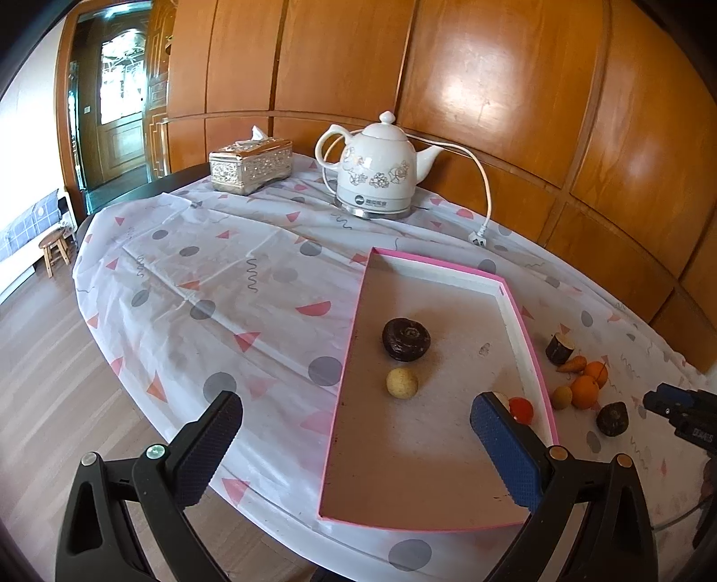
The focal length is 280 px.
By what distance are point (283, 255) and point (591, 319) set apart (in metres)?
0.528

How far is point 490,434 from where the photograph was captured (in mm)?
89

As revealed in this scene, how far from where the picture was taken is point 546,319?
0.347 m

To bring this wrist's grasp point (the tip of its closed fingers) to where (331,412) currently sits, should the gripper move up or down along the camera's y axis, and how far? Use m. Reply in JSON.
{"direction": "down", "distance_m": 0.045}

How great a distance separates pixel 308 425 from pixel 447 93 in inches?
23.97

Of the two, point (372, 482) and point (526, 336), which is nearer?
point (372, 482)

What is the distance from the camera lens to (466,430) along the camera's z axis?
20.5cm

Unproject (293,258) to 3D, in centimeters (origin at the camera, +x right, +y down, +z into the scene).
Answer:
(-8.4, -7.2, 35.8)

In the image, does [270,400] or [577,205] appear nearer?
[270,400]

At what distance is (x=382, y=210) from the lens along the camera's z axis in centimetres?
47.2

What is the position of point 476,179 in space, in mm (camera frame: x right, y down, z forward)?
(249, -275, 485)

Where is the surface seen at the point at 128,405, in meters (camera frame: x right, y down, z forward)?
(-0.233, 0.095, 0.197)

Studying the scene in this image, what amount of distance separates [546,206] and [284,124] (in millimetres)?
694

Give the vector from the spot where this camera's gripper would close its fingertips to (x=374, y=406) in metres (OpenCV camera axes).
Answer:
(0.015, 0.042, 0.084)

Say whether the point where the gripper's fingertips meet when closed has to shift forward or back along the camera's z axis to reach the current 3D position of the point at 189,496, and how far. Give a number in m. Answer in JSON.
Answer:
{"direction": "back", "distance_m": 0.074}

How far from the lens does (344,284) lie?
329 mm

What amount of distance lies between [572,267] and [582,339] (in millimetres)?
218

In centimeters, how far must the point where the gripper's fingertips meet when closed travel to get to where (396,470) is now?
9.8

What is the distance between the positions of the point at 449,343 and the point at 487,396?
0.600 ft

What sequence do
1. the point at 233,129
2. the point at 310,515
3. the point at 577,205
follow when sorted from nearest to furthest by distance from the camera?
the point at 310,515 < the point at 577,205 < the point at 233,129

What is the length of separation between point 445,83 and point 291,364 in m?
0.581

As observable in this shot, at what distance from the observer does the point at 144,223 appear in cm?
39.9

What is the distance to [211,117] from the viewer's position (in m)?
0.717

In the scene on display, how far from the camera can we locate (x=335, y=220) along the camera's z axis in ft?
1.432

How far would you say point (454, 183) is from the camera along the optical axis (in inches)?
20.26

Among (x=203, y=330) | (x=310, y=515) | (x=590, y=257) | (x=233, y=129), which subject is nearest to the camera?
(x=310, y=515)
